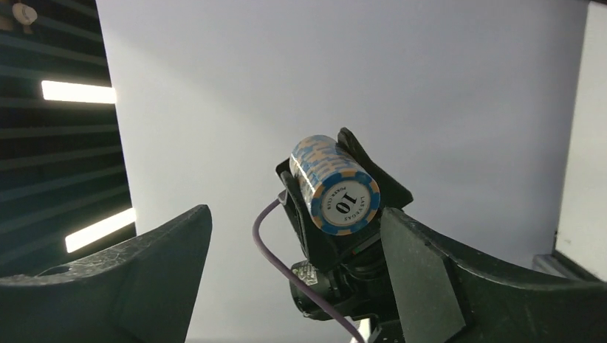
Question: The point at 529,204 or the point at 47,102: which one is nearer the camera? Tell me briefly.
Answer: It looks like the point at 529,204 is nearer.

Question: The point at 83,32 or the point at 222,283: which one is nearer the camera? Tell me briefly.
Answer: It looks like the point at 222,283 is nearer.

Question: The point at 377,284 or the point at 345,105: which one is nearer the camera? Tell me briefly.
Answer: It looks like the point at 377,284 is nearer.

